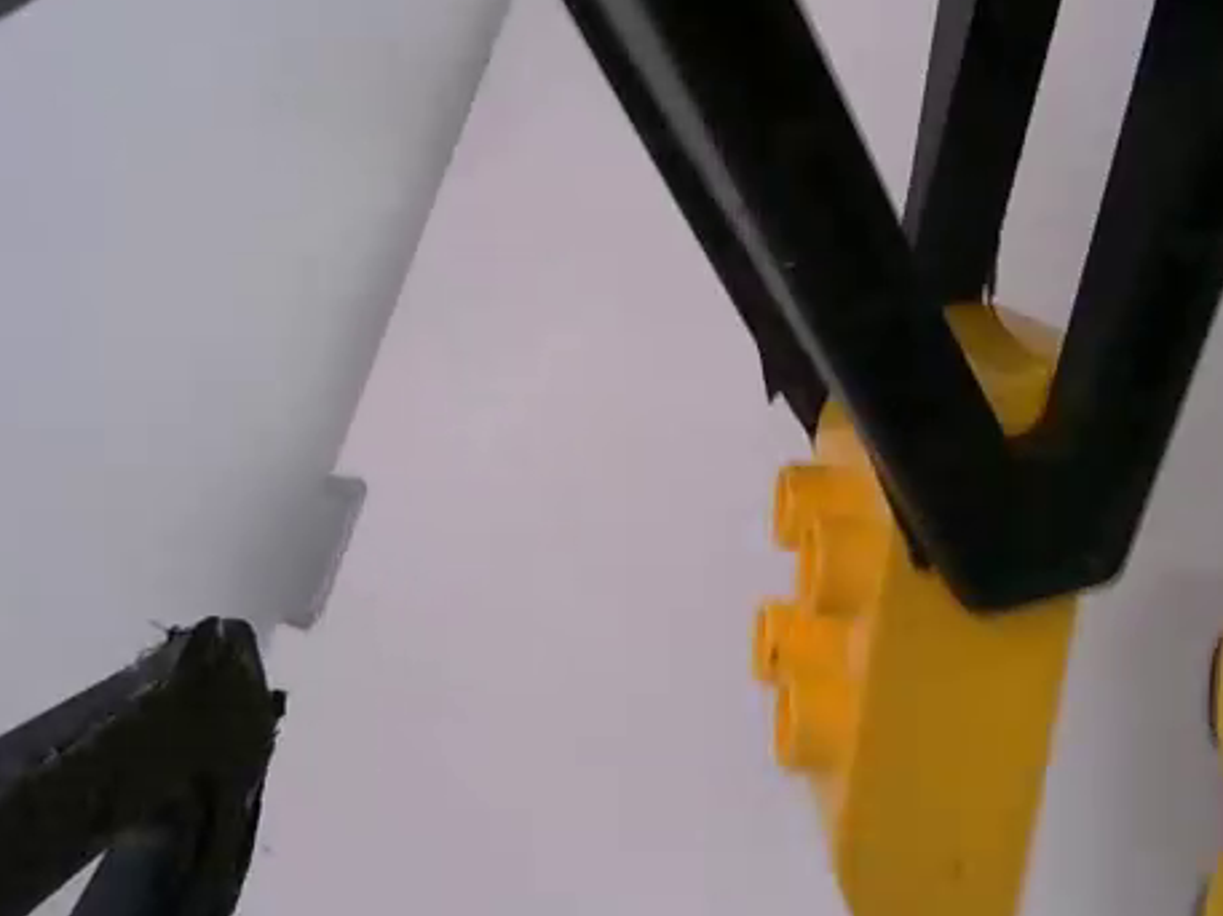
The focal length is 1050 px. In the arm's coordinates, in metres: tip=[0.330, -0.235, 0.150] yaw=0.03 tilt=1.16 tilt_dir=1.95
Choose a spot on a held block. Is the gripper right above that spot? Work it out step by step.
Held block: at (962, 751)
Going straight down, the gripper lands at: (828, 700)
Error right in the image ≈ 0.010 m
Error up in the image ≈ -0.005 m
Image right, in the arm's axes = (cos(yaw), sin(yaw)) = (cos(0.03), sin(0.03)) = (1.000, 0.030)
Image up, in the arm's axes = (-sin(yaw), cos(yaw)) = (-0.030, 1.000)
Move = error right × image right + error up × image up = 0.010 × (1.000, 0.030) + (-0.005) × (-0.030, 1.000) = (0.010, -0.005) m
Goal = tip + move = (0.330, -0.235) + (0.010, -0.005) = (0.340, -0.240) m
Length of the move = √(0.010² + (-0.005)²) = 0.011 m
Lined up (within 0.02 m)? 0.011 < 0.02, so yes
